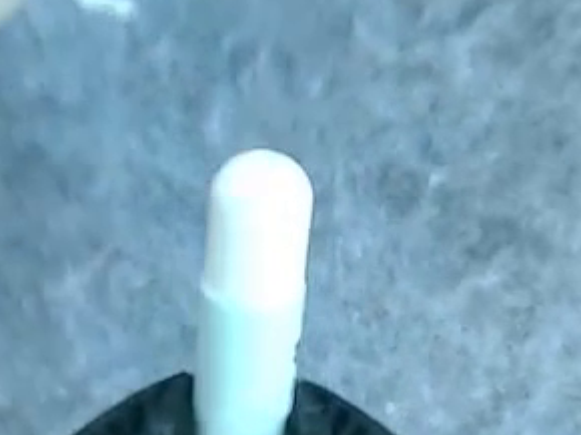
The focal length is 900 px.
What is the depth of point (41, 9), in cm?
17.1
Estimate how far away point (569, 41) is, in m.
0.170
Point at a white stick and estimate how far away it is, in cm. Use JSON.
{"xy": [261, 193], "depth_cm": 9.7}
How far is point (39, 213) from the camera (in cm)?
17.8
